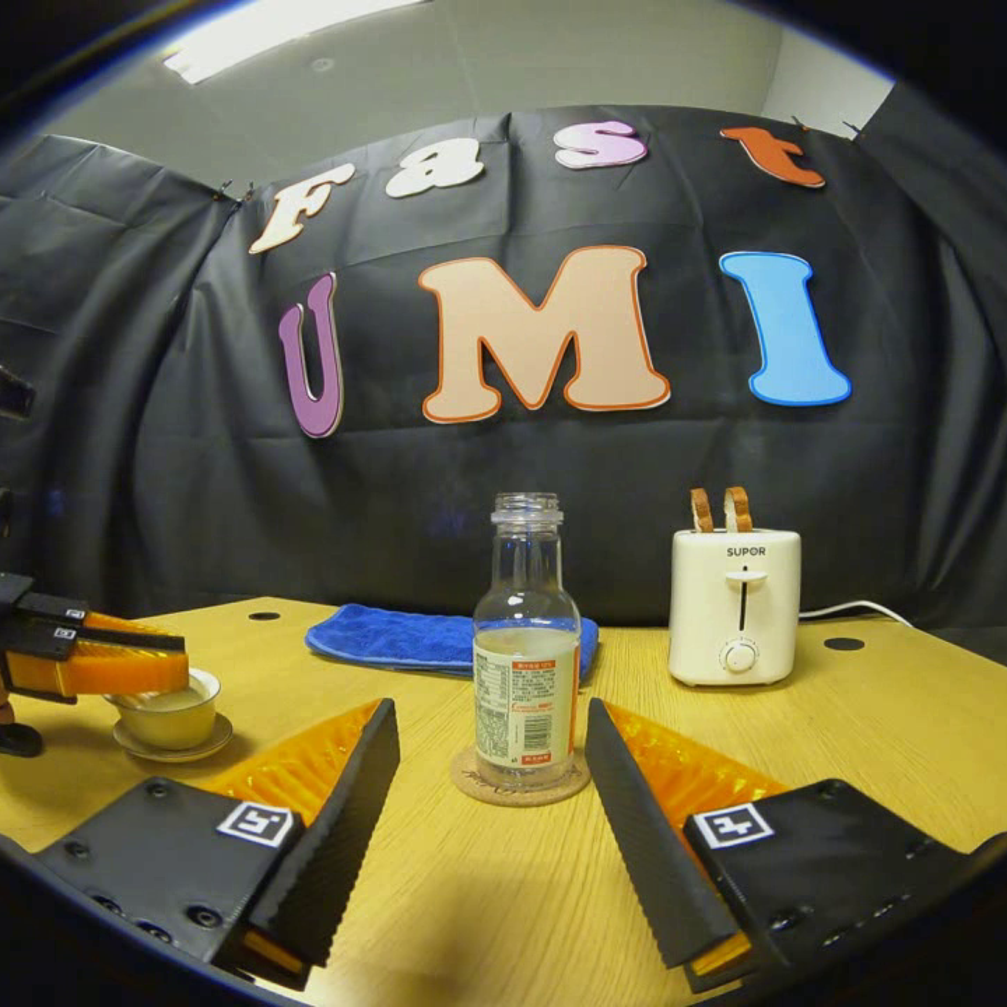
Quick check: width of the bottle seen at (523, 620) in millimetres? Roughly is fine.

Roughly 54 mm.

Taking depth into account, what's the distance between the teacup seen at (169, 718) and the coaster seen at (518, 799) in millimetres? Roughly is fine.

Roughly 222 mm.

